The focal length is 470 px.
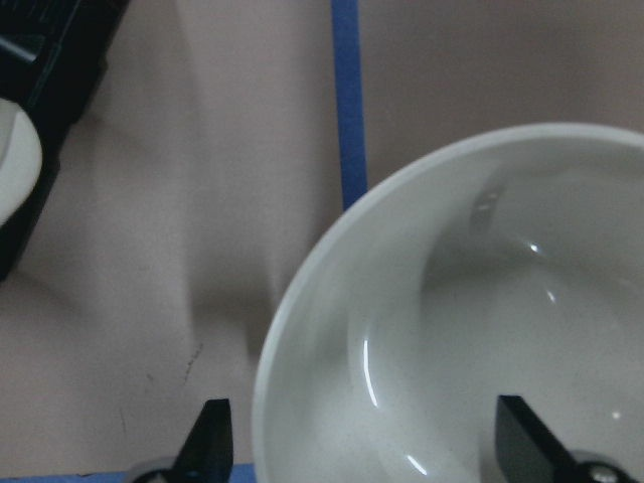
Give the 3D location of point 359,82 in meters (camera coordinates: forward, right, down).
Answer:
(0.176, 0.013, -0.061)

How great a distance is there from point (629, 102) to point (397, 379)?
141mm

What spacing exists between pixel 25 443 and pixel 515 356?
202 mm

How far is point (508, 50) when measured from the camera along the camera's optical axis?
17.6cm

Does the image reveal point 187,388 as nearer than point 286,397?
No

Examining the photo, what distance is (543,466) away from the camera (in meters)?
0.11

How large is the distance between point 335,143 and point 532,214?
0.249 ft

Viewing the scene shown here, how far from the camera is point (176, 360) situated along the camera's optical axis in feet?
0.61

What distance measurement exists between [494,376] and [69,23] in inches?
7.92

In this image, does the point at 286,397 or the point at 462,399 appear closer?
the point at 286,397

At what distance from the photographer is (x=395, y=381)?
0.19 metres

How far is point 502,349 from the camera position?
188mm

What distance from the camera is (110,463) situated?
0.19 meters

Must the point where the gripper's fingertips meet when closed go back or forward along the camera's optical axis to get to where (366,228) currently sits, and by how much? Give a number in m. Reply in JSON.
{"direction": "back", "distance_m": 0.028}

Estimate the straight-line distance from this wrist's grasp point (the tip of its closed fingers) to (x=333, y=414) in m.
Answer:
0.01

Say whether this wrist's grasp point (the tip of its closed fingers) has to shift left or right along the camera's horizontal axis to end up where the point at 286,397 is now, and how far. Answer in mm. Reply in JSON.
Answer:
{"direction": "left", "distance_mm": 24}

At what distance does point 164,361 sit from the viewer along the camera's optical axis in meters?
0.19

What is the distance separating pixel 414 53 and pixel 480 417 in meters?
0.15

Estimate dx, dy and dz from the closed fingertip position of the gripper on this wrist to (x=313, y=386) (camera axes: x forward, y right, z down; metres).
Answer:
(0.001, -0.016, -0.008)

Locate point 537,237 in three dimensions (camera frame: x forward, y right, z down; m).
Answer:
(0.176, 0.080, -0.002)

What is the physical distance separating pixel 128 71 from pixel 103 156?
0.03m

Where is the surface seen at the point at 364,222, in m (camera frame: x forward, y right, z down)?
(0.121, 0.010, -0.005)

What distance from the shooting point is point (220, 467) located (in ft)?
0.44

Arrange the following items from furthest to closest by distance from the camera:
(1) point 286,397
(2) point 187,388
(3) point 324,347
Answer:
(2) point 187,388 > (3) point 324,347 > (1) point 286,397

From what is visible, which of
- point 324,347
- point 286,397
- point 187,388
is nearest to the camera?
point 286,397

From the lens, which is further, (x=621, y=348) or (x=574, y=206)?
(x=621, y=348)

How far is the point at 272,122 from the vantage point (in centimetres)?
17.7
